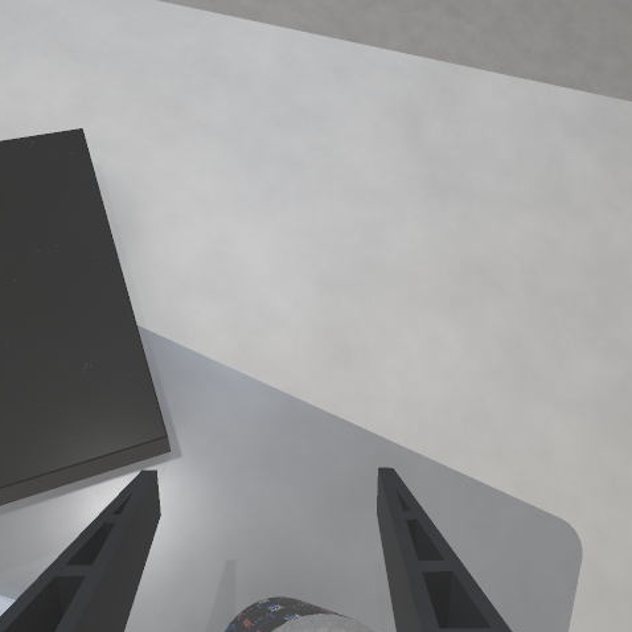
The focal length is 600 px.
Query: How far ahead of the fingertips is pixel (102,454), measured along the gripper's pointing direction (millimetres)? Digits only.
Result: 114
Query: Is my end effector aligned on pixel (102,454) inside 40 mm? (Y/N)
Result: N
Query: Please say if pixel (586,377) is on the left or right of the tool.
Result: right
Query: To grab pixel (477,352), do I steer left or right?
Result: right
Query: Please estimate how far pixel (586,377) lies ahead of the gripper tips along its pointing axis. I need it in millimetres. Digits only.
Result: 228
